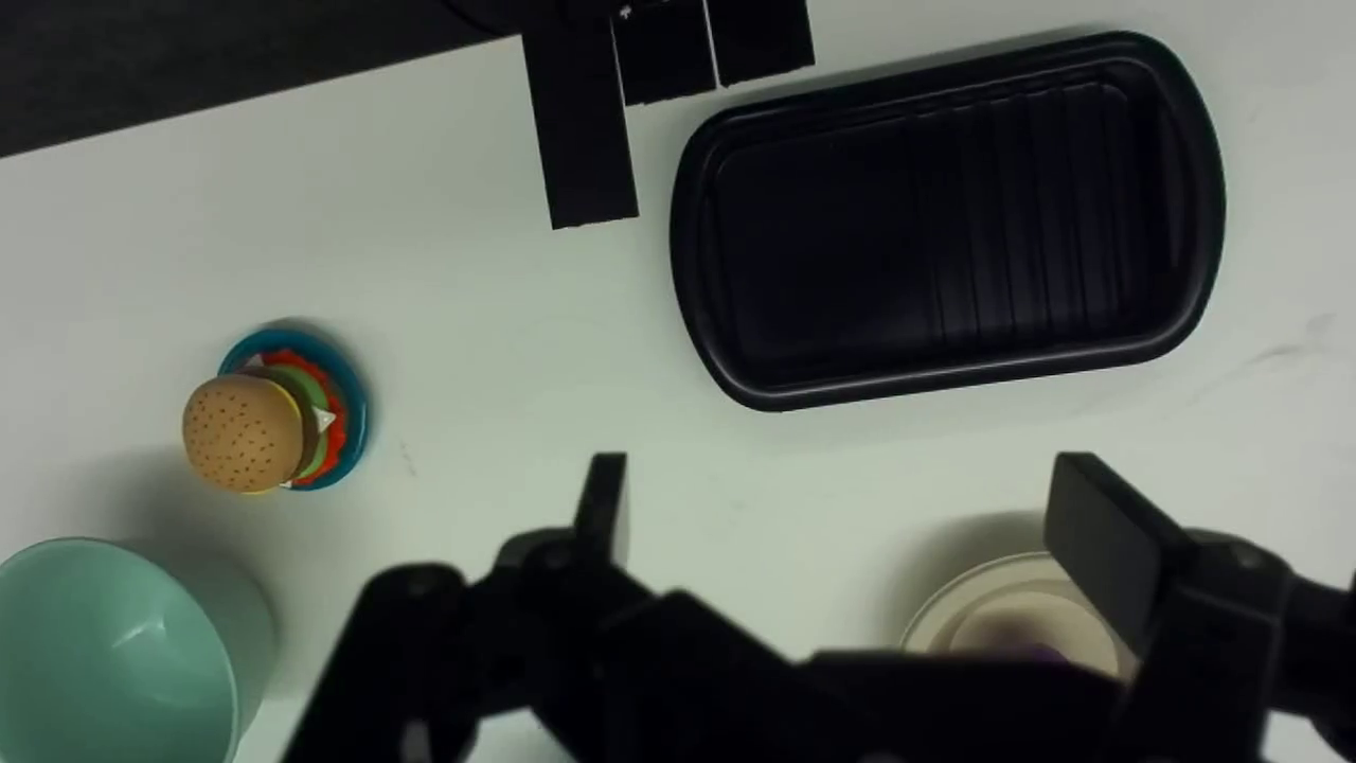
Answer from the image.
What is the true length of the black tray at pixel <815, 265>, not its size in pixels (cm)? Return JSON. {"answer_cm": 26.2}
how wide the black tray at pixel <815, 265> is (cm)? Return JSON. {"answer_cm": 15.7}
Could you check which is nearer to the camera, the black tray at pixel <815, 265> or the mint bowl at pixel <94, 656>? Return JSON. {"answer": "black tray"}
